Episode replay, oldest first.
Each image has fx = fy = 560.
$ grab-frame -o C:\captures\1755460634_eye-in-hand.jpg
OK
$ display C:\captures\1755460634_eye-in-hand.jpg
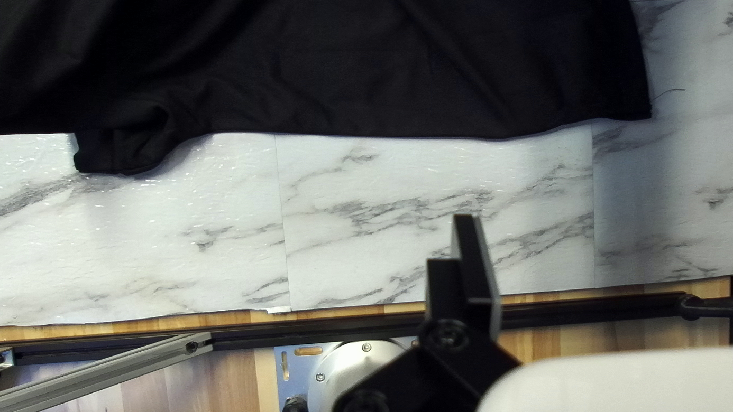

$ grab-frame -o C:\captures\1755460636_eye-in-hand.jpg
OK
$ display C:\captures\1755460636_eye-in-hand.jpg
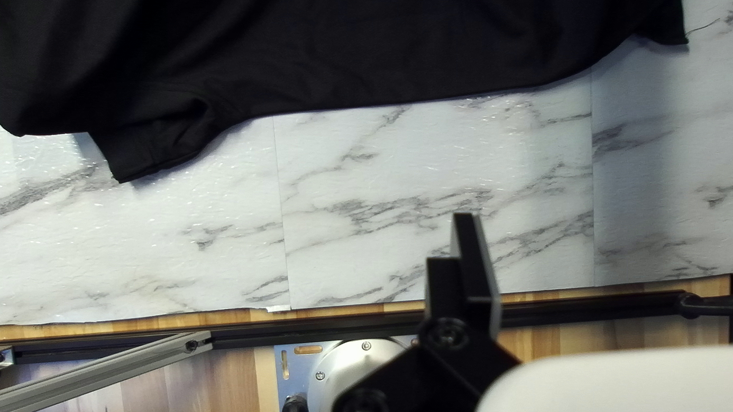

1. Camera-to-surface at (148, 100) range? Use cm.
52.9
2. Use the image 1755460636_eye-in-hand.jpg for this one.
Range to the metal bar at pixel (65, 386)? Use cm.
47.4
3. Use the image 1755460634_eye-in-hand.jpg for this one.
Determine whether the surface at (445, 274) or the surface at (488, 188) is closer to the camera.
surface at (445, 274)
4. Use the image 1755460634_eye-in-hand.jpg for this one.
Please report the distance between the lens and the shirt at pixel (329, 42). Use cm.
52.6
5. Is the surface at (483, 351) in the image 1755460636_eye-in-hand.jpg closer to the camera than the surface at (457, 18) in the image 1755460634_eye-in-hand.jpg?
yes
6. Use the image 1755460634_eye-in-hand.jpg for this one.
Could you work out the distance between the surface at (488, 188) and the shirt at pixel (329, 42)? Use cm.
20.6
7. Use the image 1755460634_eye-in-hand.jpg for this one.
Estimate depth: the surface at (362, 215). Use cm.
55.0
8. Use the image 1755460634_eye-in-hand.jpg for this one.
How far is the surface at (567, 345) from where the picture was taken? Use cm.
56.7
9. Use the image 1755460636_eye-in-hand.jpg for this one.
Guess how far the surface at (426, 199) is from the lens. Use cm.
54.6
